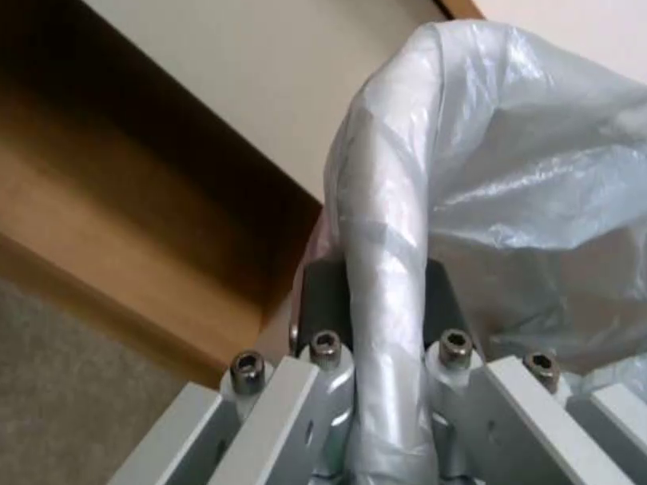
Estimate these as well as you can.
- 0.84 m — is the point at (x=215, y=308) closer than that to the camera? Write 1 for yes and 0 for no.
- 1
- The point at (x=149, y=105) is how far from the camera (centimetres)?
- That's 57.2 cm.
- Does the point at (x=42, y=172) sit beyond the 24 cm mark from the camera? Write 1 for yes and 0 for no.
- 1
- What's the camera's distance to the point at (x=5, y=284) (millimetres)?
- It's about 404 mm away.
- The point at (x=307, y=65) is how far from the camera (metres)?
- About 0.271 m from the camera.
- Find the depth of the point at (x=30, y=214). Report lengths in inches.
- Maybe 15.3 in.
